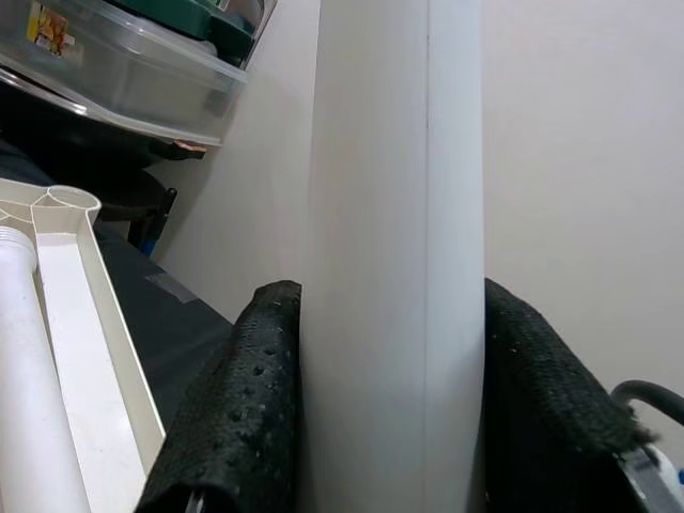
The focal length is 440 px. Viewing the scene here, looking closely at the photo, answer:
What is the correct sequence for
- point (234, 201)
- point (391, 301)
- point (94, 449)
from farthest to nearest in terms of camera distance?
point (234, 201)
point (94, 449)
point (391, 301)

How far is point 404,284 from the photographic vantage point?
66mm

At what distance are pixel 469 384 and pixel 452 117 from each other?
0.042m

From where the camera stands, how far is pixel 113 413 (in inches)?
9.83

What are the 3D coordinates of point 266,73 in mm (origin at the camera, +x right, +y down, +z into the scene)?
(-149, -349, 835)

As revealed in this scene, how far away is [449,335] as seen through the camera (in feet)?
0.221

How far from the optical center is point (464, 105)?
0.070 meters

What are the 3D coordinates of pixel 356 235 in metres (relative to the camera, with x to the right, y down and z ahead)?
(0.002, -0.003, 0.067)

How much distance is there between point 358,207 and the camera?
2.65 inches

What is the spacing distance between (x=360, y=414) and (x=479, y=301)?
2.6cm

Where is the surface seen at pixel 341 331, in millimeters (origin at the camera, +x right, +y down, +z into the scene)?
(-1, 12, 68)

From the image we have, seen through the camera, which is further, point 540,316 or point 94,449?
point 94,449

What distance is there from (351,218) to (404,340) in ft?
0.066

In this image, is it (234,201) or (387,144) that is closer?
(387,144)

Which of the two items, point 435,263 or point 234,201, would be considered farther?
point 234,201

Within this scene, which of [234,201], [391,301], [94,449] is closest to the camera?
[391,301]

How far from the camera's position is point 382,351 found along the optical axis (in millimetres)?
66

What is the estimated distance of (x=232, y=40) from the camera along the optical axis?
0.815 meters

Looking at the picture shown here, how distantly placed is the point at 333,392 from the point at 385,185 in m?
0.033

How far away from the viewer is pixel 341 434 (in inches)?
2.63

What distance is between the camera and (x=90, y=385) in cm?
25.9

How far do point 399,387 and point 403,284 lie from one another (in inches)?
0.60
